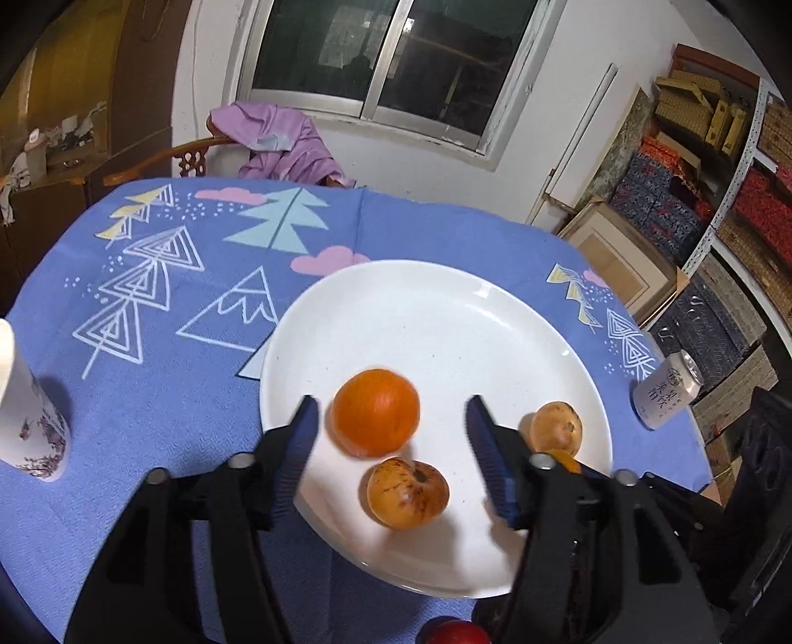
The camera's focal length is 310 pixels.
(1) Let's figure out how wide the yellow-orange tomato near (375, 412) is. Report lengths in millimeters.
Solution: Approximately 45 millimeters.
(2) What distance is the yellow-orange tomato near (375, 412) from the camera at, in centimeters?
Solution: Approximately 13.9 centimeters.
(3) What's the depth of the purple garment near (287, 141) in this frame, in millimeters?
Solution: Approximately 723 millimeters.
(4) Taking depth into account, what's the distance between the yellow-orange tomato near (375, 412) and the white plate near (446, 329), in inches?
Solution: Approximately 5.4 inches.
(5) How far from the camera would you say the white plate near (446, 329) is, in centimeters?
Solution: Approximately 25.8 centimeters.
